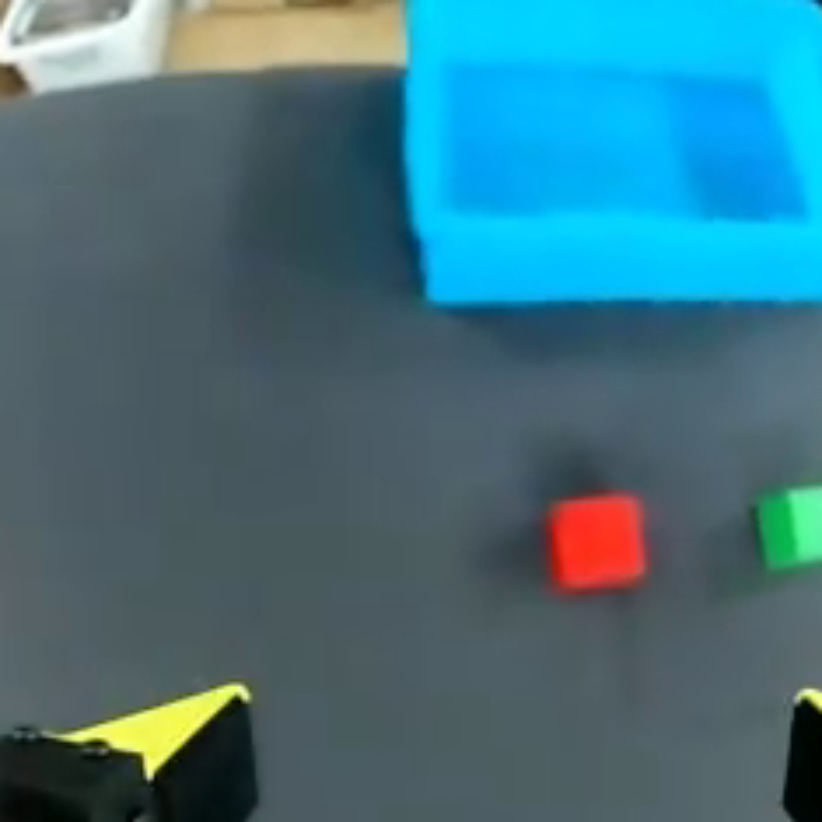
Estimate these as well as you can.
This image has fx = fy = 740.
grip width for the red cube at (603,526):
35 mm
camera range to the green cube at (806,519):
293 mm
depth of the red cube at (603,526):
279 mm
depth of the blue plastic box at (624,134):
374 mm
